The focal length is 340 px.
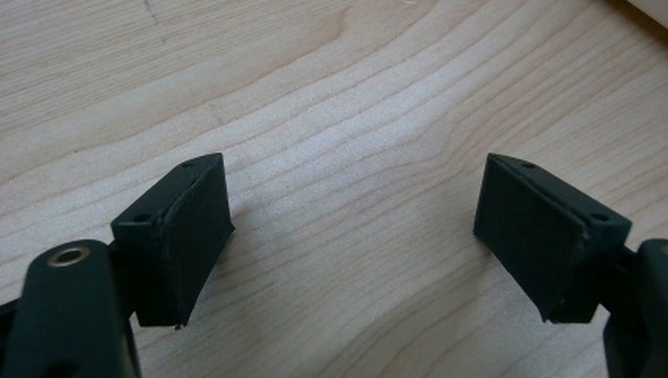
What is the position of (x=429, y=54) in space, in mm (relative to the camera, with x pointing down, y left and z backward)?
(-54, -38, -137)

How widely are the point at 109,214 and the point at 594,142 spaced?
0.17 meters

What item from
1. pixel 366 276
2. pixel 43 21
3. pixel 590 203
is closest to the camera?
pixel 590 203

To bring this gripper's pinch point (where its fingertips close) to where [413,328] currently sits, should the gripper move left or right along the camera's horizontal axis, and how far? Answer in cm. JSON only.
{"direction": "right", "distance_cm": 1.9}

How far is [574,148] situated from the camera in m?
0.12

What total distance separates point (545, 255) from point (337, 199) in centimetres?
6.1

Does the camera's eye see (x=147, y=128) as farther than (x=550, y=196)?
Yes

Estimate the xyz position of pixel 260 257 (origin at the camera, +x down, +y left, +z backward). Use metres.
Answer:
(0.021, 0.023, -0.107)

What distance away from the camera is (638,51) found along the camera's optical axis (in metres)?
0.14

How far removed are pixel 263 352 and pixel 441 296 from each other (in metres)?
0.06

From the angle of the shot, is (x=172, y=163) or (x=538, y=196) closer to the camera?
(x=538, y=196)

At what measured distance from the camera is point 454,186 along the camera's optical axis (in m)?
0.12

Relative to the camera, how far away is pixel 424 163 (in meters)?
0.12

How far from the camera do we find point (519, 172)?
8.4cm

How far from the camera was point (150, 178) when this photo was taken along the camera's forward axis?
116mm

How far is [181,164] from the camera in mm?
91

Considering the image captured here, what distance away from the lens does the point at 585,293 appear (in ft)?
0.23

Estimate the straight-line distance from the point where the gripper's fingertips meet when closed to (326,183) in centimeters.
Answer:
1.1

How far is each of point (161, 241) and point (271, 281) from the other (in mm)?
43

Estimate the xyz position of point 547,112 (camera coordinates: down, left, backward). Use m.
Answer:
(-0.029, -0.080, -0.127)

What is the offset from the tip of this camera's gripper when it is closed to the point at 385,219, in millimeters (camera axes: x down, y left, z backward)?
(15, -12, -4)

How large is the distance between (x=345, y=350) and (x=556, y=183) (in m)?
0.07

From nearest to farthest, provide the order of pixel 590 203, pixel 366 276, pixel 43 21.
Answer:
1. pixel 590 203
2. pixel 366 276
3. pixel 43 21

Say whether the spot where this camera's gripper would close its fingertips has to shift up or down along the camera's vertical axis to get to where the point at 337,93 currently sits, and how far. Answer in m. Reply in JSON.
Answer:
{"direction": "up", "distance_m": 0.032}

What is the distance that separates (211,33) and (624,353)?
0.16 metres

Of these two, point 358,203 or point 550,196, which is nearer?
point 550,196

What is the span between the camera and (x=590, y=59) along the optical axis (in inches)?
5.40
